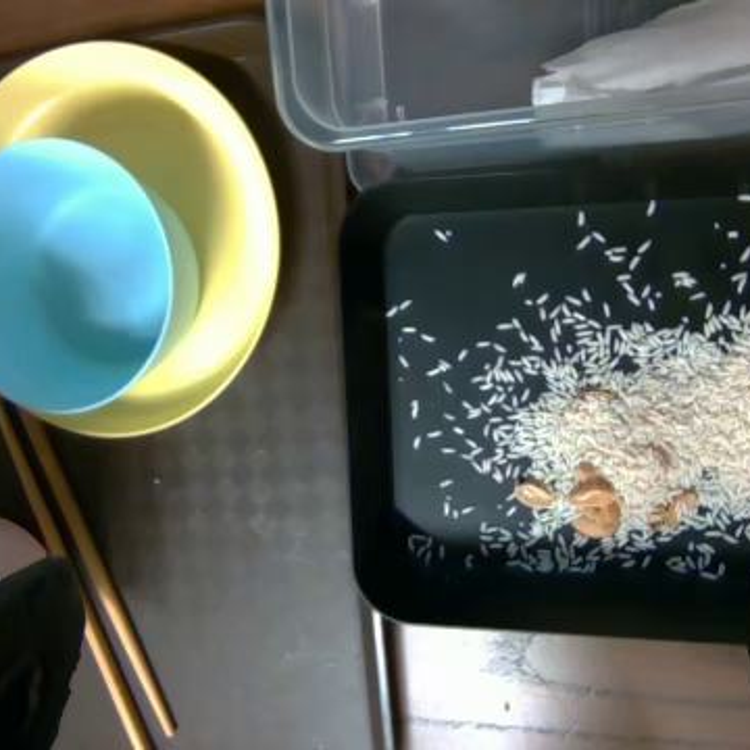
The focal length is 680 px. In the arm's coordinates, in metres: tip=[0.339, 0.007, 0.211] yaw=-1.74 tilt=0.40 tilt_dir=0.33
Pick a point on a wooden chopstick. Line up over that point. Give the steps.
Wooden chopstick: at (105, 655)
Where the gripper would land: (504, 409)
Error right in the image ≈ -0.214 m
Error up in the image ≈ -0.141 m
Image right, in the arm's axes = (cos(yaw), sin(yaw)) = (cos(-1.74), sin(-1.74)) = (-0.168, -0.986)
Image up, in the arm's axes = (-sin(yaw), cos(yaw)) = (0.986, -0.168)
Move = error right · image right + error up · image up = -0.214 · (-0.168, -0.986) + (-0.141) · (0.986, -0.168) = (-0.103, 0.235) m
New position = tip + move = (0.339, 0.007) + (-0.103, 0.235) = (0.236, 0.242) m
Distance to move = √((-0.103)² + 0.235²) = 0.257 m
Lined up already (within 0.02 m)? 0.257 ≥ 0.02, so no
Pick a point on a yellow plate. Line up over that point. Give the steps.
Yellow plate: at (105, 94)
Where the gripper would land: (504, 409)
Error right in the image ≈ -0.192 m
Error up in the image ≈ 0.150 m
Image right, in the arm's axes = (cos(yaw), sin(yaw)) = (cos(-1.74), sin(-1.74)) = (-0.168, -0.986)
Image up, in the arm's axes = (-sin(yaw), cos(yaw)) = (0.986, -0.168)
Move = error right · image right + error up · image up = -0.192 · (-0.168, -0.986) + 0.150 · (0.986, -0.168) = (0.180, 0.164) m
New position = tip + move = (0.339, 0.007) + (0.180, 0.164) = (0.519, 0.171) m
Distance to move = √(0.180² + 0.164²) = 0.244 m
Lined up already (within 0.02 m)? 0.244 ≥ 0.02, so no
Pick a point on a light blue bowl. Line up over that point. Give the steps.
Light blue bowl: at (53, 248)
Where the gripper would land: (504, 409)
Error right in the image ≈ -0.228 m
Error up in the image ≈ 0.077 m
Image right, in the arm's axes = (cos(yaw), sin(yaw)) = (cos(-1.74), sin(-1.74)) = (-0.168, -0.986)
Image up, in the arm's axes = (-sin(yaw), cos(yaw)) = (0.986, -0.168)
Move = error right · image right + error up · image up = -0.228 · (-0.168, -0.986) + 0.077 · (0.986, -0.168) = (0.114, 0.212) m
New position = tip + move = (0.339, 0.007) + (0.114, 0.212) = (0.453, 0.219) m
Distance to move = √(0.114² + 0.212²) = 0.241 m
Lined up already (within 0.02 m)? 0.241 ≥ 0.02, so no
